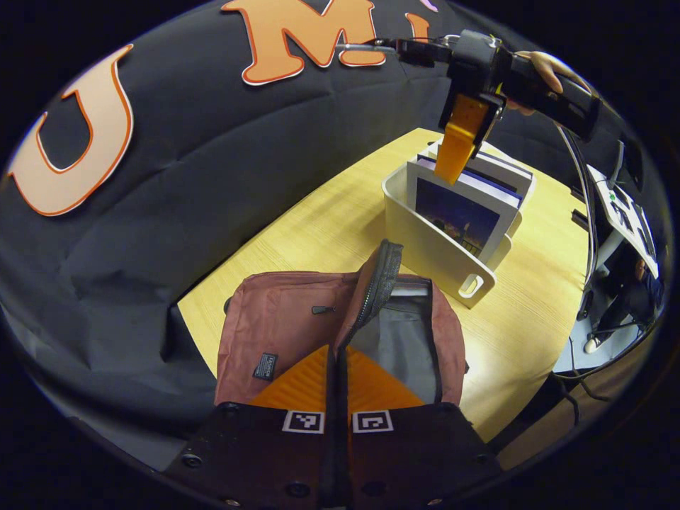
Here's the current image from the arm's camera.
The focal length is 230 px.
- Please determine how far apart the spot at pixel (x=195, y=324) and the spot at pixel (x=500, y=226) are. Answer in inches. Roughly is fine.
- 24 inches
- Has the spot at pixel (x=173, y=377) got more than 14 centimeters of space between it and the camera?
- yes
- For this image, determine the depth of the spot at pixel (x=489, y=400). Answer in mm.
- 243 millimeters
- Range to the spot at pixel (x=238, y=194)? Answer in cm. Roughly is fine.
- 40 centimeters
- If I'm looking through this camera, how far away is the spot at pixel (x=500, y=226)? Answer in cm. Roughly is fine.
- 23 centimeters
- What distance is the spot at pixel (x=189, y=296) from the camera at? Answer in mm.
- 463 millimeters
